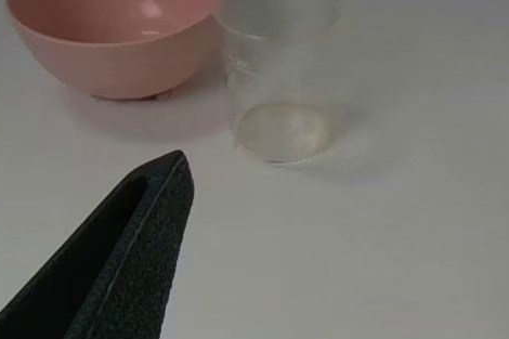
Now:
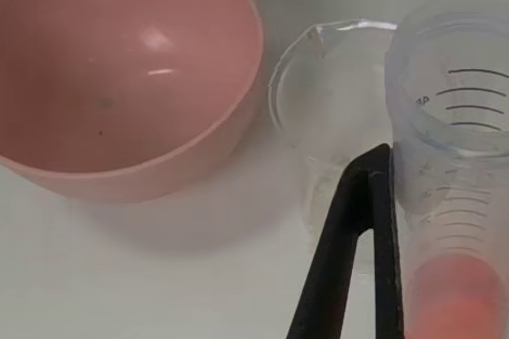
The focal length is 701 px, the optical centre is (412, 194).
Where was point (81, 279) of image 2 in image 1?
[59, 150]
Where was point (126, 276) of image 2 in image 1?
[92, 152]
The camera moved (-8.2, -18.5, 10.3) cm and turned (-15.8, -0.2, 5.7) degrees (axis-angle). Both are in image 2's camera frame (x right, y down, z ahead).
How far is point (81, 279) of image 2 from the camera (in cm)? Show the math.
Match in image 1: (59, 150)
Lens distortion: small
Without the rotation = (59, 150) rotated by (15.8, 0.2, -5.7) degrees = (32, -14)
Shift in y = -14 − 279 = -293 px
Pixels from centre = -14 − 194 = -208 px
Depth = (focal length × move down − pixels from centre × move ahead) ÷ shift = (701 × (-18.5) − (-208) × 10.3) ÷ (-293) = (-12968.5 − (-2142.4)) ÷ (-293) = -10826.1 ÷ (-293) = 36.9 cm
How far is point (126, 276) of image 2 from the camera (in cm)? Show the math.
Match in image 1: (92, 152)
Lens distortion: small
Without the rotation = (92, 152) rotated by (15.8, 0.2, -5.7) degrees = (66, -15)
Shift in y = -15 − 276 = -291 px
Pixels from centre = -15 − 194 = -209 px
Depth = (focal length × move down − pixels from centre × move ahead) ÷ shift = (701 × (-18.5) − (-209) × 10.3) ÷ (-291) = (-12968.5 − (-2152.7)) ÷ (-291) = -10815.8 ÷ (-291) = 37.2 cm
